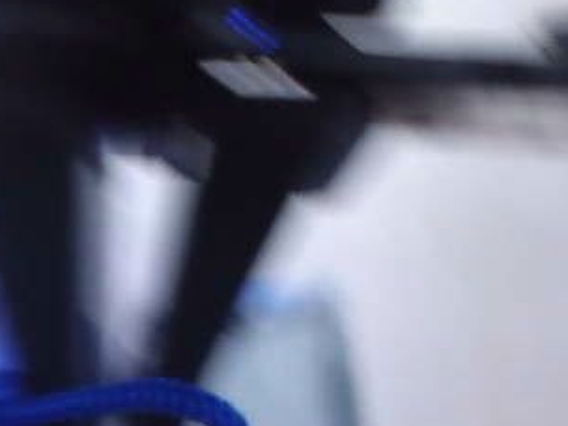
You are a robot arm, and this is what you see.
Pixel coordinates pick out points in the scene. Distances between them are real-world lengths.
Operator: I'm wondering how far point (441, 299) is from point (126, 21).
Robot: 339 mm
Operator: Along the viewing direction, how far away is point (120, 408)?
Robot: 126 mm
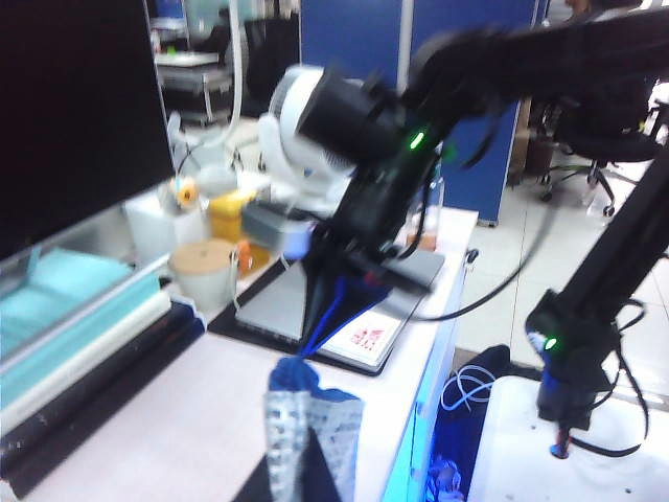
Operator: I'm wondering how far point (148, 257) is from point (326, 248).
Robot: 542 mm
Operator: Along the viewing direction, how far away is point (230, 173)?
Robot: 844 mm
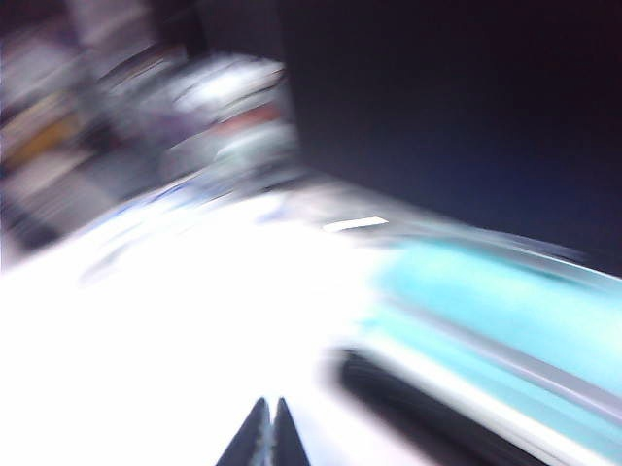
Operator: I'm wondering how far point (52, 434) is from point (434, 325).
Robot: 388 mm
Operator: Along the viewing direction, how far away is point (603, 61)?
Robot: 252 mm
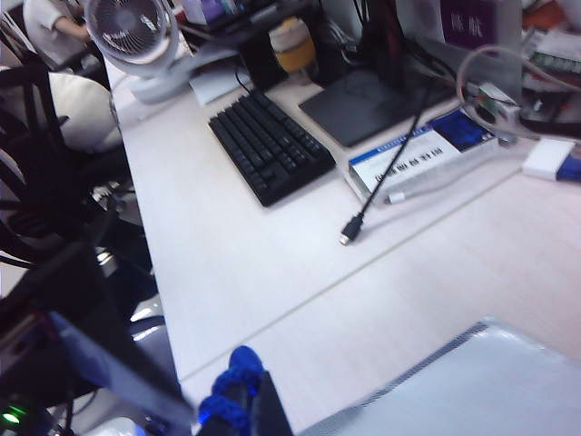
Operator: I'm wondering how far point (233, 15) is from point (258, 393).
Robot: 1174 mm
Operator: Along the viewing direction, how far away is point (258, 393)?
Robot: 88 mm
